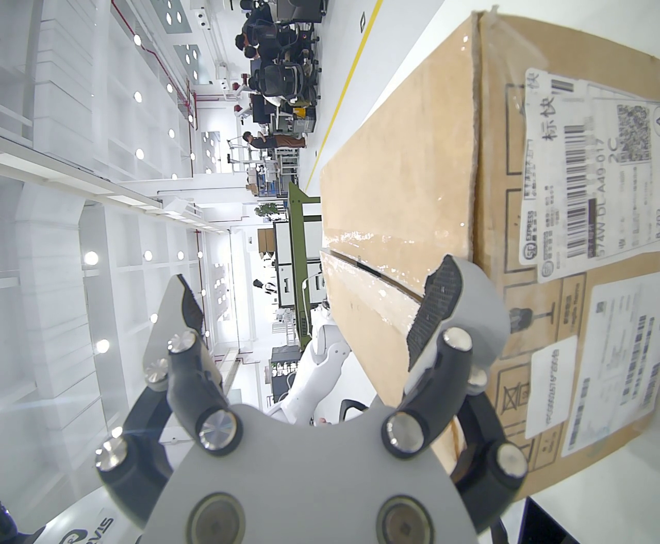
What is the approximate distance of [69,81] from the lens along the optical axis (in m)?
3.198

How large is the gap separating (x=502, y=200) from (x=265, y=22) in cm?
450.9

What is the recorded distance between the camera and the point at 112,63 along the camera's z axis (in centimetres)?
401.2

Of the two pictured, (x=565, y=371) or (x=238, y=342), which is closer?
(x=565, y=371)

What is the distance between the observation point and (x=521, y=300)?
98mm

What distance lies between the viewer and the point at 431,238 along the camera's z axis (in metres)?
0.112

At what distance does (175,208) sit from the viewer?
18.803 feet

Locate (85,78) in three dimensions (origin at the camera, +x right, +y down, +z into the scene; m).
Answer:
(-3.740, -2.862, 3.468)

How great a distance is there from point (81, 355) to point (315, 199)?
5271mm

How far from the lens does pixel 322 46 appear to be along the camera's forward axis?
315.7cm

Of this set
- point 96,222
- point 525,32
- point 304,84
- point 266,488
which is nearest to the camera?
point 266,488

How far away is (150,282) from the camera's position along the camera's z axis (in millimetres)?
5513

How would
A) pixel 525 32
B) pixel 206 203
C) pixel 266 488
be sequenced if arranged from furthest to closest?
pixel 206 203
pixel 525 32
pixel 266 488

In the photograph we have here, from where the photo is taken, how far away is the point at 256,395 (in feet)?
19.709

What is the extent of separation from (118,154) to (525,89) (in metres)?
6.253

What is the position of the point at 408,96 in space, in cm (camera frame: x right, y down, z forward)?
(4.2, -8.1, 11.7)

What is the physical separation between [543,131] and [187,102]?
8363 mm

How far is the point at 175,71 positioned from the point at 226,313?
6.389 metres

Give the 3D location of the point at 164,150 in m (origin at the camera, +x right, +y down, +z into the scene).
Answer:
(-3.916, -2.700, 5.892)

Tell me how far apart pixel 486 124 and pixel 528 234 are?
0.047m

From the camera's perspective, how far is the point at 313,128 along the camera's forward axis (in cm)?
410.8

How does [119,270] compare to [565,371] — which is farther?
[119,270]
